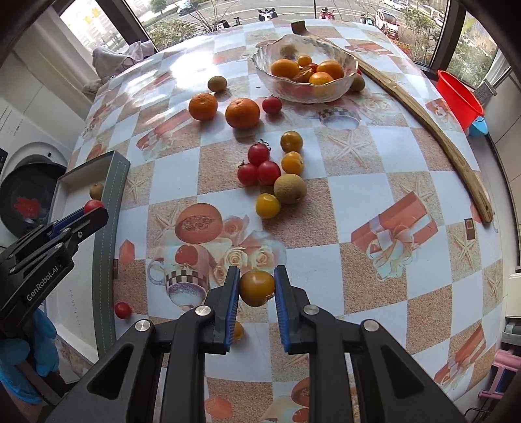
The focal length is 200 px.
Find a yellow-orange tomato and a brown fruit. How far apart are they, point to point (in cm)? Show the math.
Yellow-orange tomato: at (256, 288), depth ≈ 10.5 cm
Brown fruit: at (289, 188), depth ≈ 16.1 cm
Offset in the image plane ≈ 7.0 cm
Depth offset = 16.1 − 10.5 = 5.6 cm
Distance = √(offset in the image plane² + depth offset²) = √(7.0² + 5.6²) = 9.0 cm
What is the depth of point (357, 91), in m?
0.200
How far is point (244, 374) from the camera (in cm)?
14.7
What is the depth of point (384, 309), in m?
0.139
